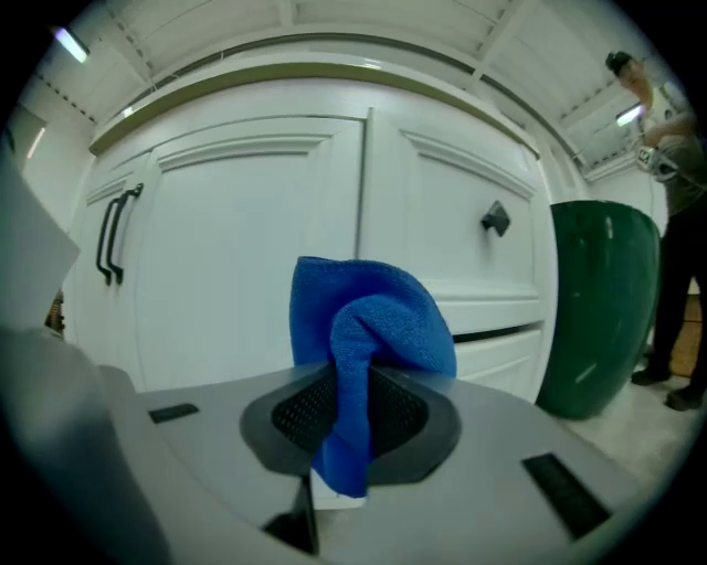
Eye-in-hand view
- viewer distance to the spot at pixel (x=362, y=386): 9.0 cm
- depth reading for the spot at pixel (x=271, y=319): 12.2 cm
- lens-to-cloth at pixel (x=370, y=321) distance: 9.0 cm
